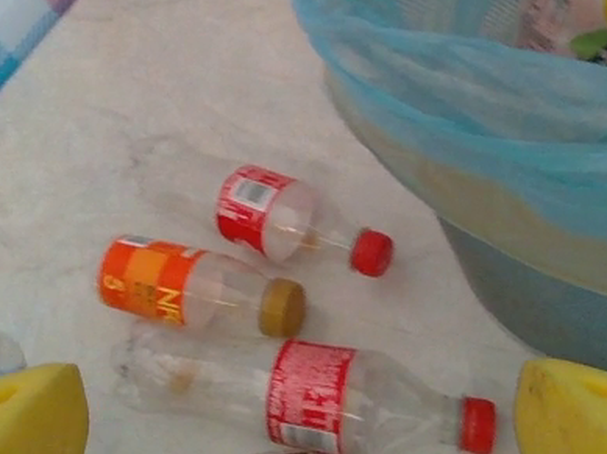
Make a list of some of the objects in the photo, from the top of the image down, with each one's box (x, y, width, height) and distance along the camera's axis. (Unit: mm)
1. clear plastic bottle: [139, 140, 254, 136]; 432 mm
2. clear plastic bottle: [97, 236, 209, 101]; 429 mm

